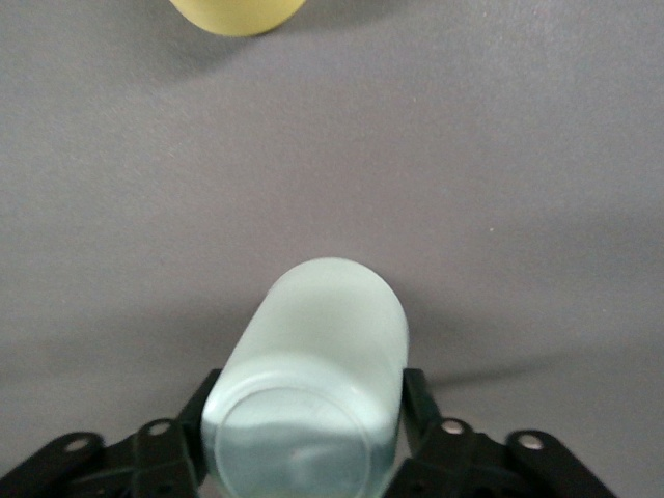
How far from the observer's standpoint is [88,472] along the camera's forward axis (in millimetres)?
101

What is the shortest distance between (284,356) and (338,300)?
0.131ft

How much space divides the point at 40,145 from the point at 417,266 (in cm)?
18.8

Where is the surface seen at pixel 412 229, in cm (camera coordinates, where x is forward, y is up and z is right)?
(18.0, 0.9, 3.5)

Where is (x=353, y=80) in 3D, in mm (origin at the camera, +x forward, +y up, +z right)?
(172, 73, 8)

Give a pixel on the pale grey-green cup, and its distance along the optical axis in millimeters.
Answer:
(312, 383), 111 millimeters

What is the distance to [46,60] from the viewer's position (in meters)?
0.183

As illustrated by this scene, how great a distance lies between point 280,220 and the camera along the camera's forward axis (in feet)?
0.608

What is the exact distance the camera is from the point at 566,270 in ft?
0.578

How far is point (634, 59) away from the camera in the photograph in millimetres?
159

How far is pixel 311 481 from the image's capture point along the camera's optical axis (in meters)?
0.116

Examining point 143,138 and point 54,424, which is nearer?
point 143,138

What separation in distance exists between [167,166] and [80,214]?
5.2 cm

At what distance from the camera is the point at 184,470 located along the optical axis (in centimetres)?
9.0

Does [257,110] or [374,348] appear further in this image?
[257,110]

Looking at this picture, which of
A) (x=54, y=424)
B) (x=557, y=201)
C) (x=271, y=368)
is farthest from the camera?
(x=54, y=424)

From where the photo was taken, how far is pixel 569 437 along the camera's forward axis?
189mm

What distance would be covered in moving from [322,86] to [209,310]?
0.385 ft
